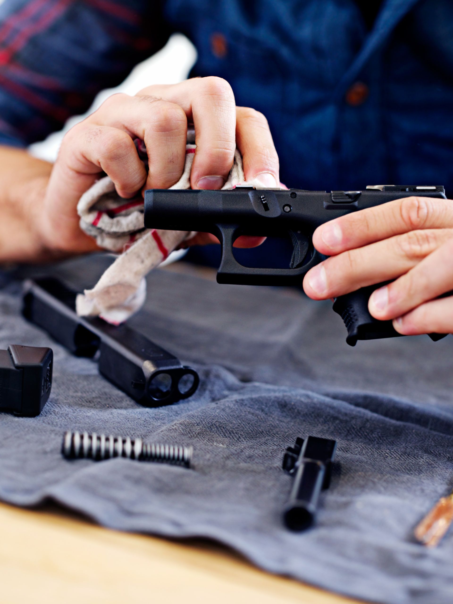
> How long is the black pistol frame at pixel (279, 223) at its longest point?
180 mm.
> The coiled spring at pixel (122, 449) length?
62 mm.
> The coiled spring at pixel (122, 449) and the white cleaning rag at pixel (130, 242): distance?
174 mm.
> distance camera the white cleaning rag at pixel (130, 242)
520 mm.
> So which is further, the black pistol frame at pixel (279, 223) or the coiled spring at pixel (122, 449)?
The black pistol frame.
